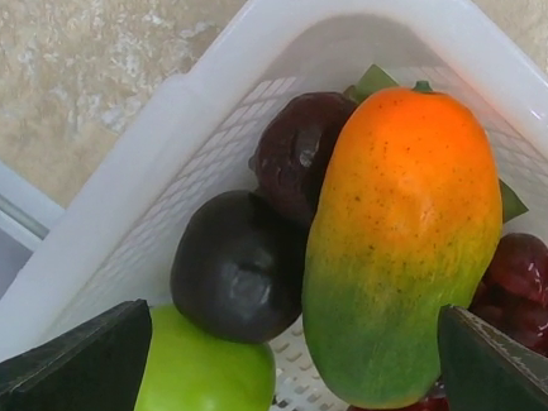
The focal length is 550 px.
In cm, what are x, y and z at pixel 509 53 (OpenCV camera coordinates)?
(5.7, -3.7, 12.9)

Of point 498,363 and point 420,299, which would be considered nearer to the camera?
point 498,363

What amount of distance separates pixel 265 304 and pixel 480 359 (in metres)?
0.121

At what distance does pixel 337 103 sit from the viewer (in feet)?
0.651

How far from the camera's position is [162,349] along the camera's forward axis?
0.233m

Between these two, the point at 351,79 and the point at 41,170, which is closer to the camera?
the point at 351,79

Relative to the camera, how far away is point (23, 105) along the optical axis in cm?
26.4

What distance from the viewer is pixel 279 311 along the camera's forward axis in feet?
0.730

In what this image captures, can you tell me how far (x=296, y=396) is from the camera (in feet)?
1.030

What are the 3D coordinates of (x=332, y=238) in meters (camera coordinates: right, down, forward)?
(0.018, 0.010, 0.163)

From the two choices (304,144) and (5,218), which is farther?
(5,218)

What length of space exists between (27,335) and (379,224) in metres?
0.122

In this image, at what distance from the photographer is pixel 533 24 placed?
0.224m

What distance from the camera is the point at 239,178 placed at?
248mm

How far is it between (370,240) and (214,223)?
0.287ft

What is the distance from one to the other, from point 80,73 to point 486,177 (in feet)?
0.610

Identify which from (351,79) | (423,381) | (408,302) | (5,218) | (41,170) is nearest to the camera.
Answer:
(408,302)

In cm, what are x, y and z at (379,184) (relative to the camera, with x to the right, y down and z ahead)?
(3.0, -0.6, 15.1)

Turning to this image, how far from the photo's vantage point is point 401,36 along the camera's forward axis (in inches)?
5.53

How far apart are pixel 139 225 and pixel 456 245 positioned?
9.9 centimetres

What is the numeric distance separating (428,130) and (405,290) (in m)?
0.046

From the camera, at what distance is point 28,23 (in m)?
0.249

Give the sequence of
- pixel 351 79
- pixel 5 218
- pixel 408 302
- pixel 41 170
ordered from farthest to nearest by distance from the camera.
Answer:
pixel 5 218
pixel 41 170
pixel 351 79
pixel 408 302
